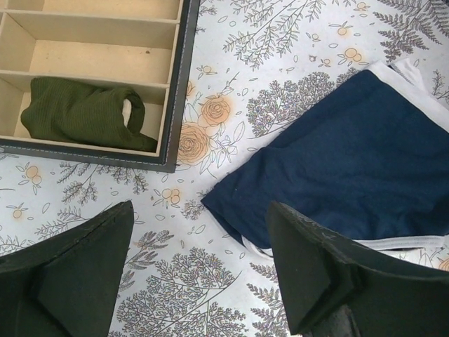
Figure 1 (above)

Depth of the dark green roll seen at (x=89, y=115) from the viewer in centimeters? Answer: 22.9 centimeters
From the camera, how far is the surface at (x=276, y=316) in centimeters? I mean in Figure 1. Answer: 26.0 centimeters
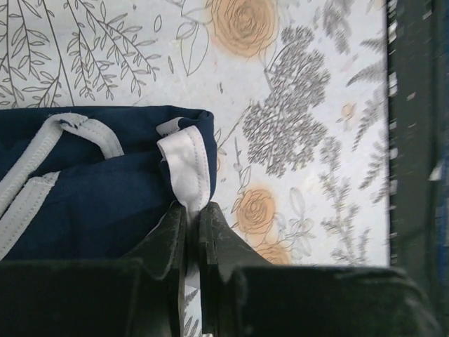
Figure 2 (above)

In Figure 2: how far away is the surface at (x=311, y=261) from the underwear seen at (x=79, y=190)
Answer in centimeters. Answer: 15.6 centimeters
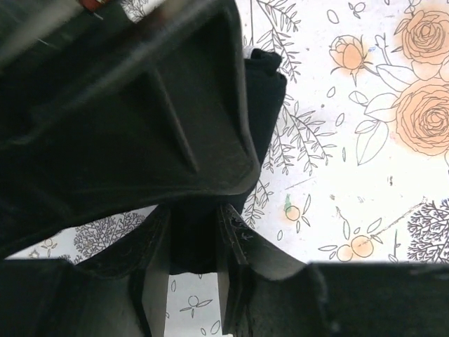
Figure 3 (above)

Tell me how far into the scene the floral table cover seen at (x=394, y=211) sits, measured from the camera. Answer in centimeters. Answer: 17.0 centimeters
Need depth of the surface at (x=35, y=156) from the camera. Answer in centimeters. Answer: 6.6 centimeters
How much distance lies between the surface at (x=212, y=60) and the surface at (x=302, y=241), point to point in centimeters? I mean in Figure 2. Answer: 12.5 centimeters
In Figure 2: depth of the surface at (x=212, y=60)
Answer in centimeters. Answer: 15.3 centimeters
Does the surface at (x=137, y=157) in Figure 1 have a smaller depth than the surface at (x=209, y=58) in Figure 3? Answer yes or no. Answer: No
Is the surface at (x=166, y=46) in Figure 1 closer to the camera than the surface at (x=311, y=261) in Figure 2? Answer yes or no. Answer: No
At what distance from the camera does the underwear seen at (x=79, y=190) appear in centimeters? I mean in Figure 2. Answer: 11.4 centimeters
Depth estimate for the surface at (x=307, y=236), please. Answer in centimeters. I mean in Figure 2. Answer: 20.0 centimeters
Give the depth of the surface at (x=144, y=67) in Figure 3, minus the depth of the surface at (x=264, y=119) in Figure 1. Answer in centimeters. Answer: -22.6 centimeters
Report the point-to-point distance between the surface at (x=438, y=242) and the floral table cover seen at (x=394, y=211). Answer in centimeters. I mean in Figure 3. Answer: 2.8 centimeters
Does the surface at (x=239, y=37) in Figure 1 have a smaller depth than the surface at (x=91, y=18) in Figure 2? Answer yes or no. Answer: No
